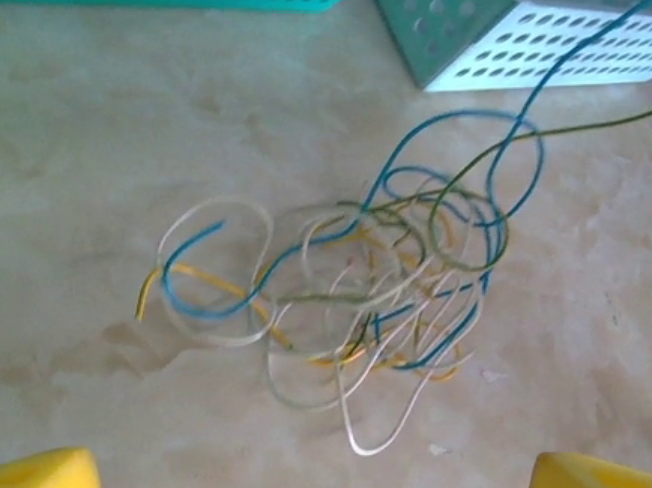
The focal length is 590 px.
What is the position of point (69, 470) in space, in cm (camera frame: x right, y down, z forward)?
(-3.7, 3.3, 8.2)

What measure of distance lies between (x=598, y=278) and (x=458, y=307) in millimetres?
120

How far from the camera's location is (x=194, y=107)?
0.267 metres

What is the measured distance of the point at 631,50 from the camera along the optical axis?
1.317 feet

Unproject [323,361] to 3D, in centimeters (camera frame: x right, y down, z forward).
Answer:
(-0.1, 4.9, 24.6)

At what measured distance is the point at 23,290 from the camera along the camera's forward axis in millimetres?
200

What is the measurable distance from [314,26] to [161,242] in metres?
0.164

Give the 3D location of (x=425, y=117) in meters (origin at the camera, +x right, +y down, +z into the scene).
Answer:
(0.057, -0.072, 0.344)

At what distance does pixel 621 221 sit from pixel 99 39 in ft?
1.107

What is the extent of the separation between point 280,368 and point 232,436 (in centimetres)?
3.4

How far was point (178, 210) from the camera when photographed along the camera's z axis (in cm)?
24.2

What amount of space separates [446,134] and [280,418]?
7.81 inches

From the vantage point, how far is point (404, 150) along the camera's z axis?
0.324 m

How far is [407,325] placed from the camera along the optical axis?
0.276 metres

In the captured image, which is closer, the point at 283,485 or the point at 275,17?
the point at 283,485

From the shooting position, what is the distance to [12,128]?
0.222 meters

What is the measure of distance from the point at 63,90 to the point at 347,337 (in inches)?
6.16

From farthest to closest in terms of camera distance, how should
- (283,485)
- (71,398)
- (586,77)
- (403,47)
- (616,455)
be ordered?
(586,77) > (403,47) > (616,455) > (283,485) > (71,398)

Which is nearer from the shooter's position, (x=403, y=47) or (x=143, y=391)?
(x=143, y=391)

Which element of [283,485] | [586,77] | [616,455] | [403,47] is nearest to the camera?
[283,485]

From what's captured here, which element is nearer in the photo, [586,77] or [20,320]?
[20,320]

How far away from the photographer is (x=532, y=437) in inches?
11.23

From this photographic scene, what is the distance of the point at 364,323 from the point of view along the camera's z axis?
0.265 meters
